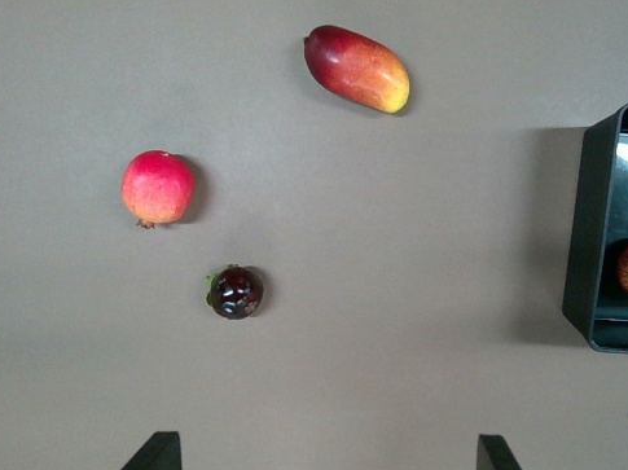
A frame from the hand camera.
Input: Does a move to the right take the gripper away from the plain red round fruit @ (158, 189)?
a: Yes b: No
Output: a
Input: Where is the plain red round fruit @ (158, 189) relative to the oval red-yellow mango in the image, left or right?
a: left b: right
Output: a
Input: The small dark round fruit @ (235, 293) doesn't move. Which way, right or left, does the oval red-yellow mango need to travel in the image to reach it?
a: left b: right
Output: a
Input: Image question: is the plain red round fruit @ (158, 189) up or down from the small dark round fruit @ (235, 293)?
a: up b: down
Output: a
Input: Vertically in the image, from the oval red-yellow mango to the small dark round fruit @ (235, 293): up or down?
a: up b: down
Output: b
